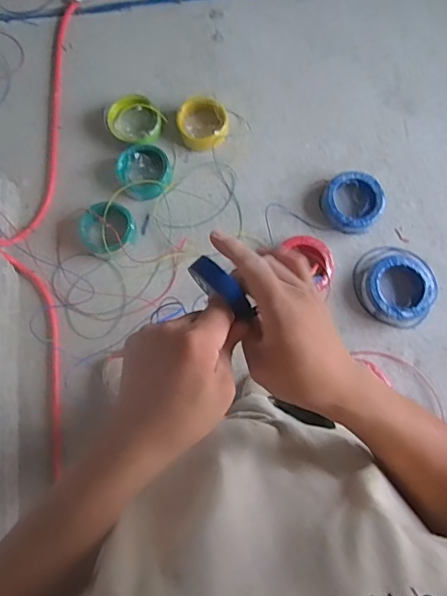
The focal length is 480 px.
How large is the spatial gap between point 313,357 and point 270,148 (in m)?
1.39

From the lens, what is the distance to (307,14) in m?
1.67

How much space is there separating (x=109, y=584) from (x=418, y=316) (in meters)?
1.35

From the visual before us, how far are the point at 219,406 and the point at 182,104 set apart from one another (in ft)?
4.77

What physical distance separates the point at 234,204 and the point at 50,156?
66.3cm

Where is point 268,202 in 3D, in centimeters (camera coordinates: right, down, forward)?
(15.6, -33.5, 159.8)

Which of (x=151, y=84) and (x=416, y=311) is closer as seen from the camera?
(x=416, y=311)

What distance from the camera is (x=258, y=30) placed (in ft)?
5.49

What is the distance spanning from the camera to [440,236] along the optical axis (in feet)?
5.13

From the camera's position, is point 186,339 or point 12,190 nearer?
point 186,339

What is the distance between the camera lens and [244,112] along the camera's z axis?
1.66 metres

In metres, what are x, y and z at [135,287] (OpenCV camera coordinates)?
(-0.278, -0.044, 1.537)

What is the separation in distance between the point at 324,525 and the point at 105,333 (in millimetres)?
1303

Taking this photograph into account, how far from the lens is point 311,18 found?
1.67 meters

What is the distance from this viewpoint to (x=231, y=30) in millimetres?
1677

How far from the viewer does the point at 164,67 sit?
168.4 centimetres

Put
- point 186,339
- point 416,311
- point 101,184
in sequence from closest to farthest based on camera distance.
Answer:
point 186,339, point 416,311, point 101,184

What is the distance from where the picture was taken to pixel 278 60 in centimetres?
165.9

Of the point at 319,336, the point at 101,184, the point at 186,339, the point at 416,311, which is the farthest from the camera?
the point at 101,184

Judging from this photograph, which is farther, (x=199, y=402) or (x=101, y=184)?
(x=101, y=184)

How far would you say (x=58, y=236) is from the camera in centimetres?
157.1

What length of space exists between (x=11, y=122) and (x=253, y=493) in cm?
168.1

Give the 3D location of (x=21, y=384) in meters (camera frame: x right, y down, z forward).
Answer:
(-0.611, 0.250, 1.516)
